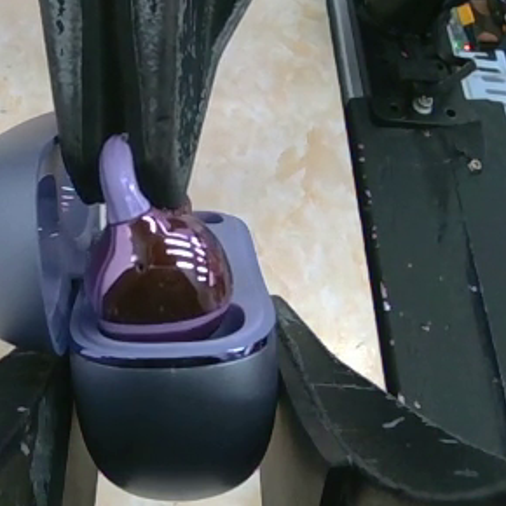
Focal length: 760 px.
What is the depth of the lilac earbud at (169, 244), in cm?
9.5
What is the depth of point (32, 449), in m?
0.08
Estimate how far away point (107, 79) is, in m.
0.10
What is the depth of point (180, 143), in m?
0.10
